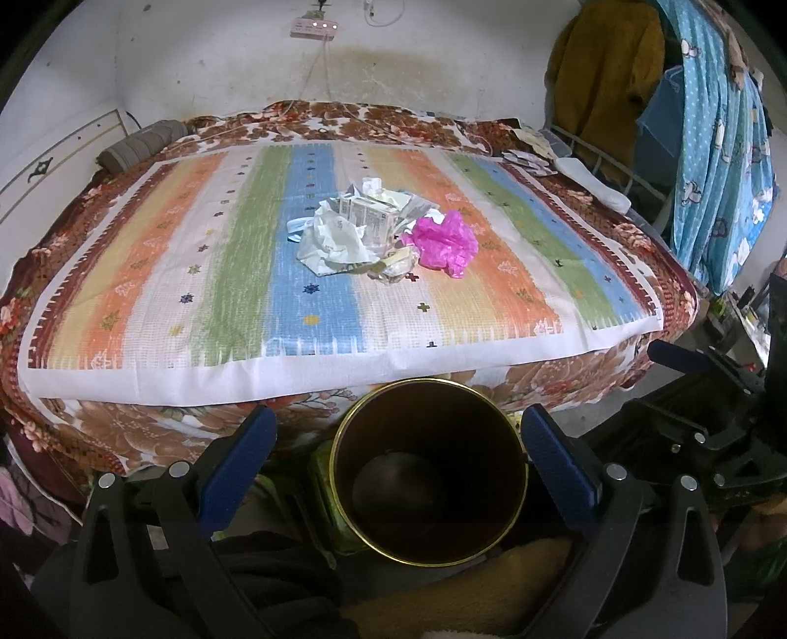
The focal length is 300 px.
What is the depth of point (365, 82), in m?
0.991
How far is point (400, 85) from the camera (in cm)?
102.7
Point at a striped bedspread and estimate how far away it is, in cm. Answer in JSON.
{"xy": [187, 300], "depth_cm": 34.9}
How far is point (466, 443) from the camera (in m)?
0.454
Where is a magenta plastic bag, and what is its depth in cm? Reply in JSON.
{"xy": [449, 245], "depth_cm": 44.1}
